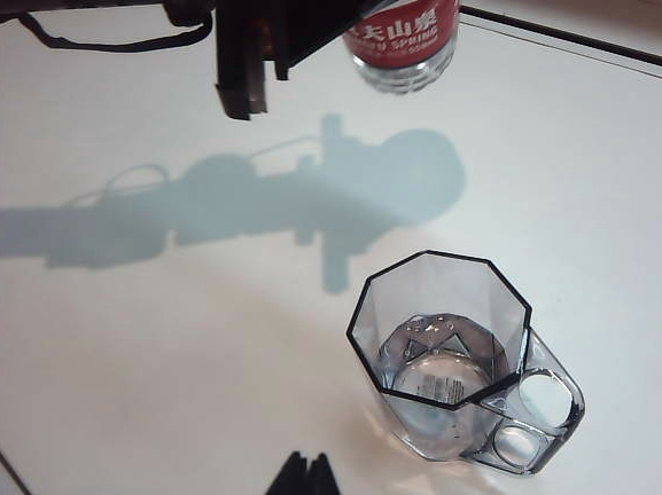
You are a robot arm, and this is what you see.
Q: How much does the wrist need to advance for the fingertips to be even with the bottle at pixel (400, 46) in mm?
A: ~206 millimetres
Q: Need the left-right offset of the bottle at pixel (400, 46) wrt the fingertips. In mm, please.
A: 24 millimetres to the right
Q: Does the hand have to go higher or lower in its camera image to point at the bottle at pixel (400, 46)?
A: up
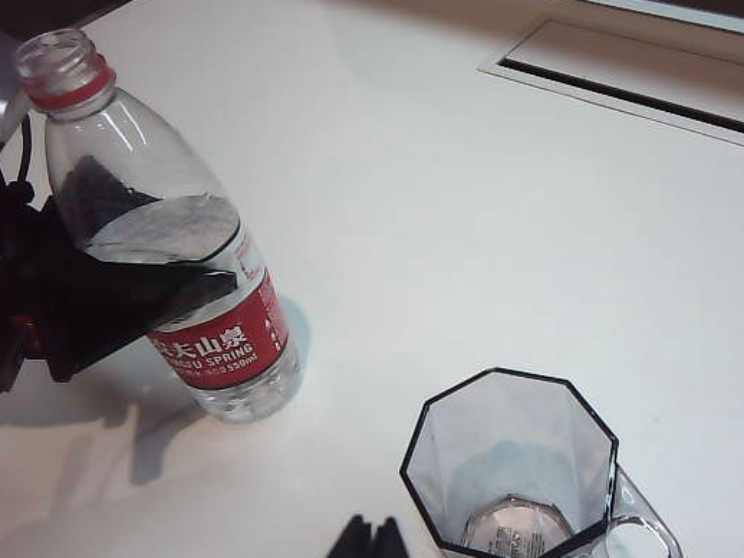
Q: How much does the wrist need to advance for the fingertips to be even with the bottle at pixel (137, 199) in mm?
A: ~195 millimetres
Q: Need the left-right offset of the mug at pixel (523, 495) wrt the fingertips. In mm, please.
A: 49 millimetres to the right
